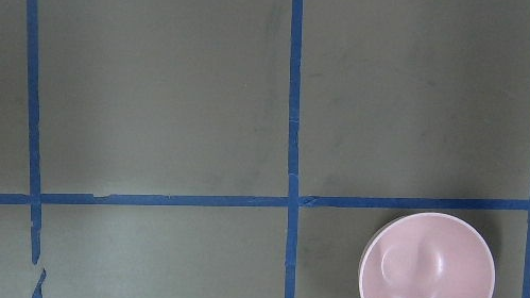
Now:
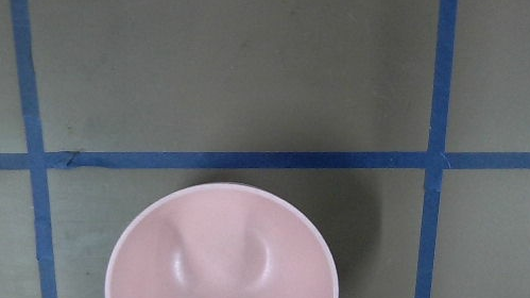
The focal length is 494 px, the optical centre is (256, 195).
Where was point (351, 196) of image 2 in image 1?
[483, 226]
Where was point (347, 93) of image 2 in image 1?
[482, 164]
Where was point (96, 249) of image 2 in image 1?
[323, 258]
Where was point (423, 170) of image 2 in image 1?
[527, 211]
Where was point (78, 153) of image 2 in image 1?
[318, 197]
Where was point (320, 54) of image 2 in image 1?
[467, 141]
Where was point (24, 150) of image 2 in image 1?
[286, 195]
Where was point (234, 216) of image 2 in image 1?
[413, 238]
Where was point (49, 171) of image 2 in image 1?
[299, 208]
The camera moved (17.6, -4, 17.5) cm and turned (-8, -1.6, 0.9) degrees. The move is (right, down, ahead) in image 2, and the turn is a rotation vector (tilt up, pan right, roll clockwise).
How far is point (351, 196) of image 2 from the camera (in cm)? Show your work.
In image 1: (483, 226)
Lens distortion: small
Corrected for the turn = (483, 226) rotated by (8, 1.6, -0.9) degrees = (500, 153)
Disparity in x = 500 − 351 = 149 px
Pixels from centre = 500 − 256 = 244 px
Depth = (focal length × move right − pixels from centre × move ahead) / disparity = (494 × 17.6 − 244 × 17.5) / 149 = (8694.4 − 4270) / 149 = 4424.4 / 149 = 29.7 cm
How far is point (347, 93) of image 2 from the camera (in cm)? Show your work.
In image 1: (482, 164)
Lens distortion: small
Corrected for the turn = (482, 164) rotated by (8, 1.6, -0.9) degrees = (502, 89)
Disparity in x = 502 − 347 = 155 px
Pixels from centre = 502 − 256 = 246 px
Depth = (focal length × move right − pixels from centre × move ahead) / disparity = (494 × 17.6 − 246 × 17.5) / 155 = (8694.4 − 4305) / 155 = 4389.4 / 155 = 28.3 cm
